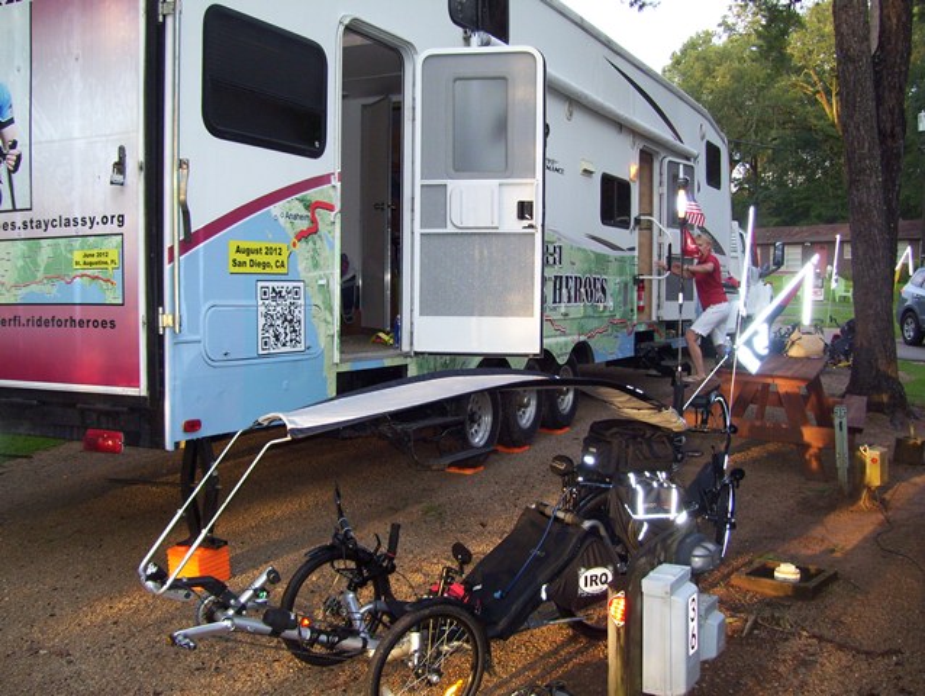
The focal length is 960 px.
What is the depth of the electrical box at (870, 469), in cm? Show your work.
Edge pixels: (872, 445), (872, 489)
Physical size ~ 31.3 cm
Apparent size = 489 - 445 = 44 px
Distance from the camera = focal length * physical size / apparent size = 960 * 31.3 / 44 = 682.9 cm
